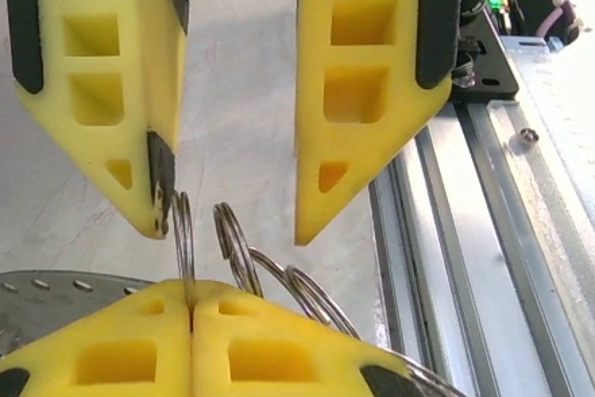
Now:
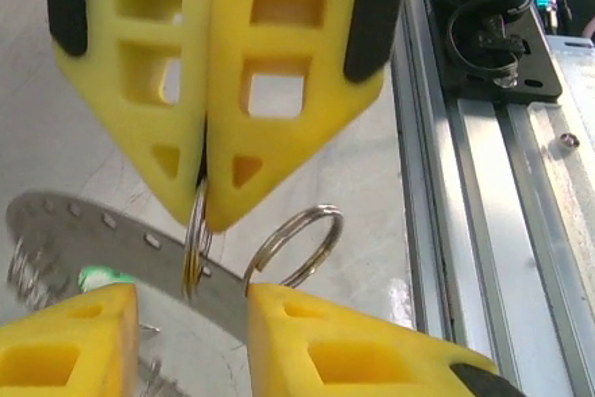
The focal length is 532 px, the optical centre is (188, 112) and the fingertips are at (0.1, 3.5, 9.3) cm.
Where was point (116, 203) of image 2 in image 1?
[78, 223]
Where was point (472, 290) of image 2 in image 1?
[443, 290]
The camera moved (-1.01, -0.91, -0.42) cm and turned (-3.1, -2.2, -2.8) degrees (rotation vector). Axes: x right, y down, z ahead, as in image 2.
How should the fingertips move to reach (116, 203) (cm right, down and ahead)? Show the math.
Match in image 1: (78, 223)
Lens distortion: small
Corrected for the turn = (78, 223) rotated by (3.1, 2.2, 2.8) degrees = (96, 188)
Shift in x = 96 - 116 = -20 px
Pixels from centre = 96 - 188 = -92 px
Depth = (focal length · move right - pixels from centre · move ahead) / shift = (532 · (-1.01) - (-92) · (-0.42)) / (-20) = (-537.32 - 38.64) / (-20) = -575.96 / (-20) = 28.8 cm
Right of the camera = (x - centre x) · depth / focal length = (116 - 188) · 28.8 / 532 = -3.9 cm
Down from the camera = (y - centre y) · depth / focal length = (203 - 112) · 28.8 / 532 = 4.9 cm
Offset = (right, down, depth) - fingertips = (-3.9, 4.9, 28.8) - (0.1, 3.5, 9.3) = (-4.0, 1.4, 19.5) cm
Between the fingers? no
